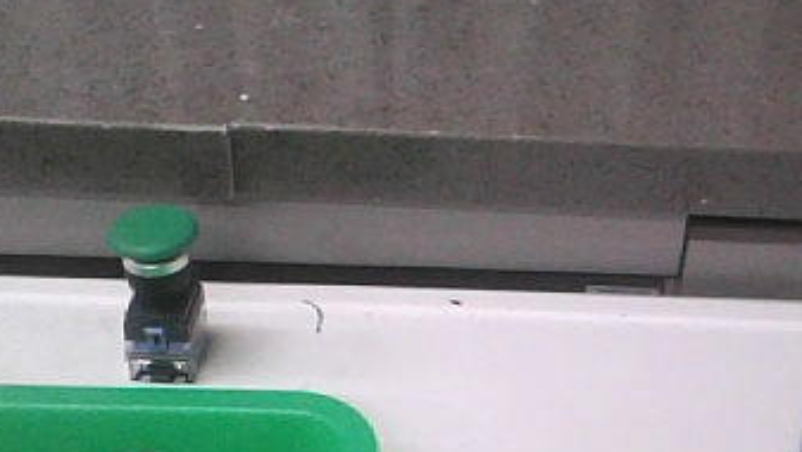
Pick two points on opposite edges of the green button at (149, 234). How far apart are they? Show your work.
Actual size ≈ 3.7 cm
Edge pixels: (108, 234), (196, 234)
Size in the image = 196 − 108 = 88 px
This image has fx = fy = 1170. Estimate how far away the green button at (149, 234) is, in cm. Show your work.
Depth = focal length × actual size / size in the image = 1170 × 3.7 / 88 = 49.2 cm
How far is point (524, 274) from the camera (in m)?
0.61
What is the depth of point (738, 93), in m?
0.60
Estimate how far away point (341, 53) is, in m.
0.62
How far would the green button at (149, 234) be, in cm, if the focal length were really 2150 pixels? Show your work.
Depth = focal length × actual size / size in the image = 2150 × 3.7 / 88 = 90.4 cm
